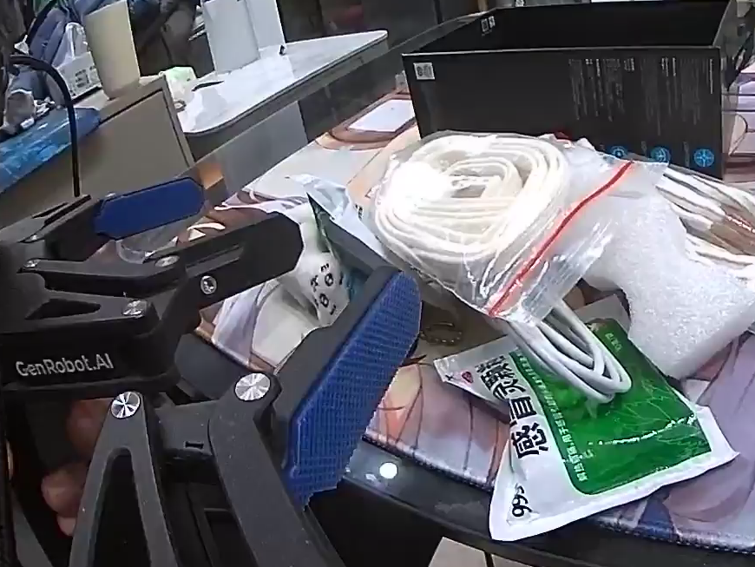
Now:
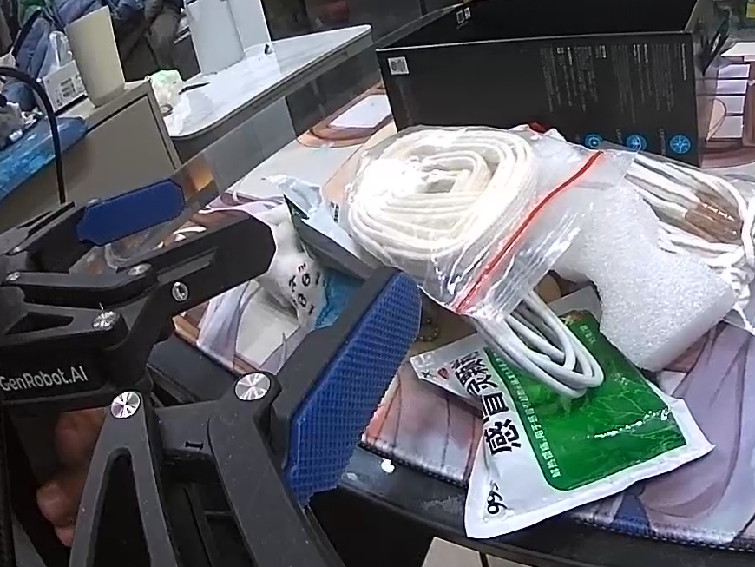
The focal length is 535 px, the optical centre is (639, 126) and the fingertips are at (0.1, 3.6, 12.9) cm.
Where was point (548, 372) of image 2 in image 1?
[580, 376]
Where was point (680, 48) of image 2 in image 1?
[708, 63]
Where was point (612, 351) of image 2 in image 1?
[639, 358]
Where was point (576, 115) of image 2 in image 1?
[602, 125]
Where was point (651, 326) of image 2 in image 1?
[679, 333]
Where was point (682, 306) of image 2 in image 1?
[711, 315]
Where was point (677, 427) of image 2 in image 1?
[702, 434]
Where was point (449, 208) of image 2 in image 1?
[481, 213]
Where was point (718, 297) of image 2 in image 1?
[747, 306]
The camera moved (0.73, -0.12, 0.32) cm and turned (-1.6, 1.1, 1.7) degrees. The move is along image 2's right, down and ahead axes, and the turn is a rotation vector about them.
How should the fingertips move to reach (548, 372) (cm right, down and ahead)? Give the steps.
Match in image 1: (580, 376)
Lens distortion: too large to triangulate
Estimated depth ≈ 12.8 cm
Right of the camera ≈ -2.4 cm
Down from the camera ≈ 6.4 cm
From the fingertips = (right, down, depth) − fingertips = (-2.4, 6.4, 12.8) − (0.1, 3.6, 12.9) = (-2.5, 2.8, -0.1) cm
Is that point where the fingertips would close? no
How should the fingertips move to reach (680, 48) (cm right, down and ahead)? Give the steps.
Match in image 1: (708, 63)
Lens distortion: small
With the camera's turn undone = (708, 63) rotated by (1.6, -1.1, -1.7) degrees = (696, 46)
Shift in x = 696 − 680 = 16 px
Pixels from centre = 696 − 639 = 57 px
Depth = (focal length × move right − pixels from centre × move ahead) / shift = (535 × 0.73 − 57 × 0.32) / 16 = (390.55 − 18.24) / 16 = 372.31 / 16 = 23.3 cm
Right of the camera = (x − centre x) × depth / focal length = (680 − 639) × 23.3 / 535 = 1.8 cm
Down from the camera = (y − centre y) × depth / focal length = (48 − 126) × 23.3 / 535 = -3.4 cm
From the fingertips = (right, down, depth) − fingertips = (1.8, -3.4, 23.3) − (0.1, 3.6, 12.9) = (1.7, -7.0, 10.4) cm
Is that point where the fingertips would close? no
